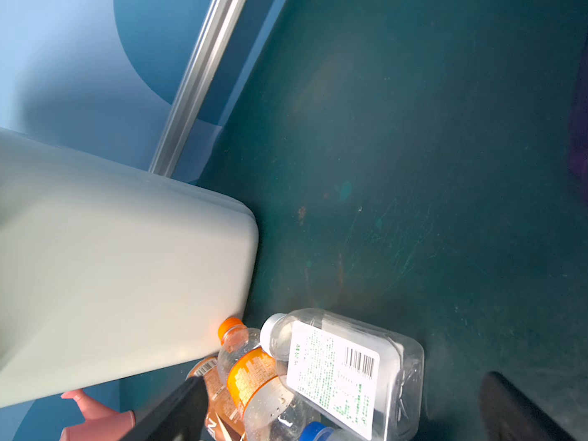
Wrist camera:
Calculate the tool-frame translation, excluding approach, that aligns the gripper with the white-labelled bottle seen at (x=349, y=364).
Right by 12 mm, down by 86 mm.
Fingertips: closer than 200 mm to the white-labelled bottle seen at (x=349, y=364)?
Yes.
